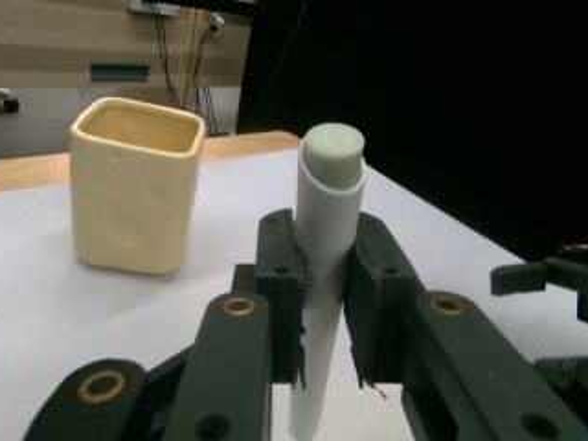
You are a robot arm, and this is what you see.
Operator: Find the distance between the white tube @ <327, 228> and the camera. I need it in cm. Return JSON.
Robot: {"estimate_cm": 8.7}
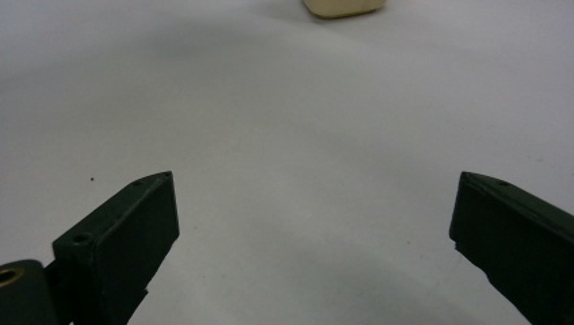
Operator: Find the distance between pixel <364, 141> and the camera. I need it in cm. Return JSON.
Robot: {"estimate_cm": 17.9}
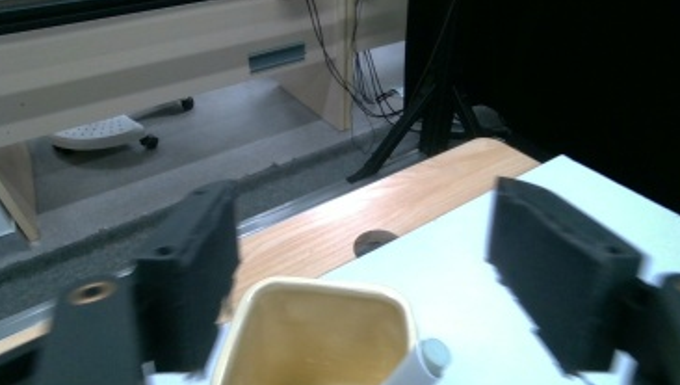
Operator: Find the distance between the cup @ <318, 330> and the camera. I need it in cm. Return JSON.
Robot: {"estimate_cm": 21.5}
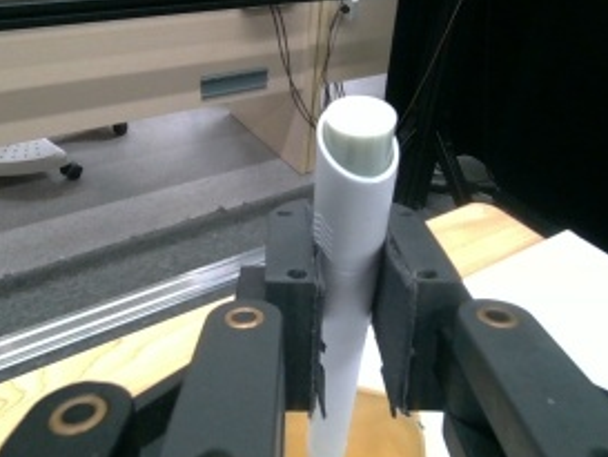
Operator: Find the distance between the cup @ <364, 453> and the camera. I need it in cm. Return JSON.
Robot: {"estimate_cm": 23.4}
